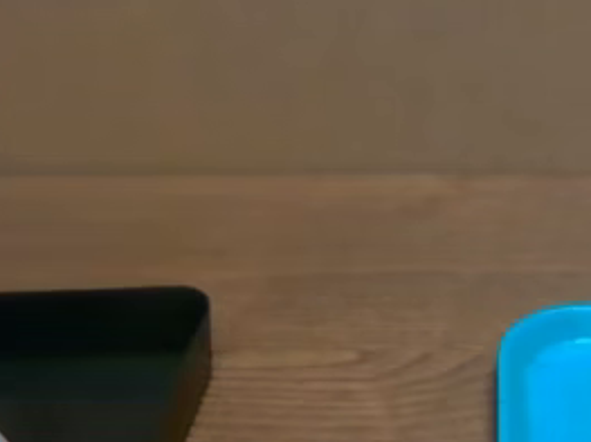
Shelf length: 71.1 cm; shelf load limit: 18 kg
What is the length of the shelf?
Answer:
71.1 cm
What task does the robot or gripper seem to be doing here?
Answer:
It isn't clear, but it may be about to move something between the two containers.
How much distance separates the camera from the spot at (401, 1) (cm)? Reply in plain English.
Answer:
Roughly 57.0 cm.
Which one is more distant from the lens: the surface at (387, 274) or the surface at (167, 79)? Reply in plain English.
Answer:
It's the surface at (167, 79).
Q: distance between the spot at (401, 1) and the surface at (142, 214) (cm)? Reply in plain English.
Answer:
Around 26.0 cm.
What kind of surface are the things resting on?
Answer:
A brown wood-grain surface
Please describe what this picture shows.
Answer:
A black open container at the lower left and a bright blue tray-like object at the lower right sit on a brown wood-grain surface, with a plain brownish backdrop behind.
